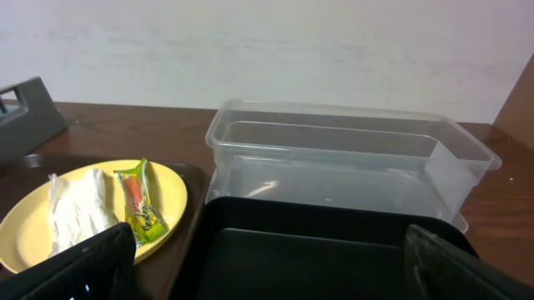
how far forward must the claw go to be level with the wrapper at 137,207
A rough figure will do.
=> ~19 cm
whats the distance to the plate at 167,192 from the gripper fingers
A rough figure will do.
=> ~29 cm
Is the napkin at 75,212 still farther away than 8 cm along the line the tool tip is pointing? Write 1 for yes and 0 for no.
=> 1
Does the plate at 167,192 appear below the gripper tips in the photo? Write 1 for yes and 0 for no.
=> 0
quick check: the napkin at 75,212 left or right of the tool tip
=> left
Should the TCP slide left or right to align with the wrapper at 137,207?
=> left
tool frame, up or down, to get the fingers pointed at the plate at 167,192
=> down
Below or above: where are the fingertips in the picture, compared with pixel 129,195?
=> below
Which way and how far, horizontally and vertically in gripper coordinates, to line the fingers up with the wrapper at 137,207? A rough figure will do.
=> left: 15 cm, then down: 13 cm
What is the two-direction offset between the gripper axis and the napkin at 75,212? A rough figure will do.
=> left: 22 cm, then down: 12 cm
